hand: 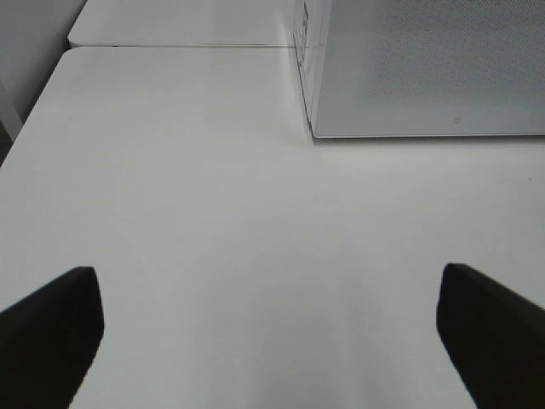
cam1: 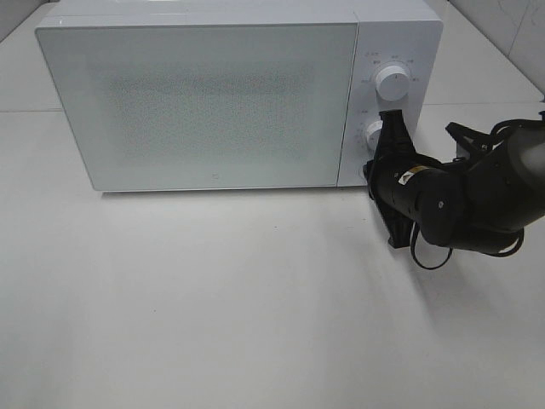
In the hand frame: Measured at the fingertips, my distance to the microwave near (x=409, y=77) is 15.5 in.
